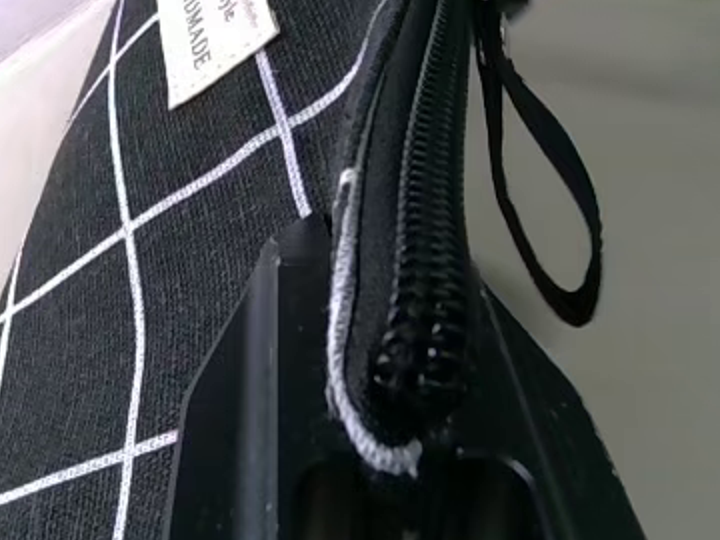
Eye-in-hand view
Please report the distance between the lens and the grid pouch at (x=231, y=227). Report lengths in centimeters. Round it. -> 12cm from the camera.
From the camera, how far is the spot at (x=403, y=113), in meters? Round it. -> Approximately 0.08m.
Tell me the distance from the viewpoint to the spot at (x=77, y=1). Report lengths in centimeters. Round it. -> 24cm from the camera.
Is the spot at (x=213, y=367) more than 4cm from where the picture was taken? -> yes
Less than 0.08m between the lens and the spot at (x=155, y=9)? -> no
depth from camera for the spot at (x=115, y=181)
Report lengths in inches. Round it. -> It's 6in away.
